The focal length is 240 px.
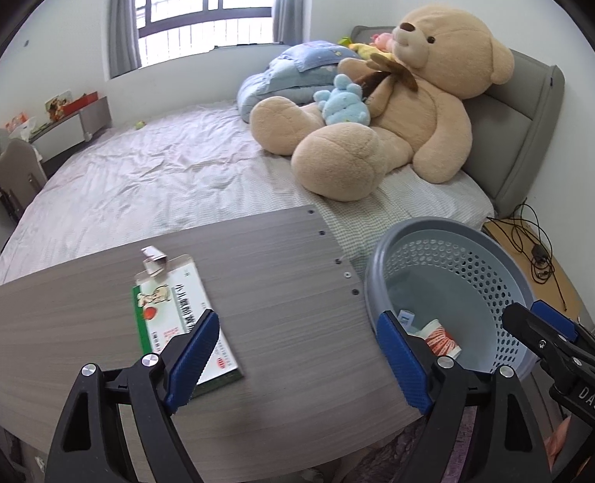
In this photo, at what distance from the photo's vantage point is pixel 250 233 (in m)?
0.309

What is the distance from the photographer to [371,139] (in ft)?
1.319

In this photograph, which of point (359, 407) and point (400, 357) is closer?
point (400, 357)

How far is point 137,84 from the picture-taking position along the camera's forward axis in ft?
3.536

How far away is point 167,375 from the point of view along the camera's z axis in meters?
0.063

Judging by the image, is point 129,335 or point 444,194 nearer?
point 129,335

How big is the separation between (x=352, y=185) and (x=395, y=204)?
0.186m

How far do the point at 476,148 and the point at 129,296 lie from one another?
1060 millimetres

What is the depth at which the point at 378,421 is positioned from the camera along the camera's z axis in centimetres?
15.2

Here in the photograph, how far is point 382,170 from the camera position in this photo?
0.441 meters

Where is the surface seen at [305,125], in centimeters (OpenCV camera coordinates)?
(2.3, -34.6, 64.8)

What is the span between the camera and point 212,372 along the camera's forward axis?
0.156 meters

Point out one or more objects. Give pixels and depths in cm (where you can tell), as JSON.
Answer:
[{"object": "small blue plush toy", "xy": [345, 104], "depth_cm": 64.9}, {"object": "grey perforated waste basket", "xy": [453, 278], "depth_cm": 34.6}, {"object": "large teddy bear", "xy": [395, 107], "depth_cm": 68.3}, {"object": "bed", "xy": [163, 177], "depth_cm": 61.2}, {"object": "low shelf", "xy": [70, 119]}, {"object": "grey wood-grain table", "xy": [291, 285], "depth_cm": 25.4}]

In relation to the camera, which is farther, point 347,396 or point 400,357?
point 347,396

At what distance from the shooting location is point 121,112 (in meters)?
1.148

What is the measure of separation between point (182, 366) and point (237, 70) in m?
1.769

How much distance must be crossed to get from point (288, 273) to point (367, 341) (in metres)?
0.114

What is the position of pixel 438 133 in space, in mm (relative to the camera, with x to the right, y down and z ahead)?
(456, -358, 617)
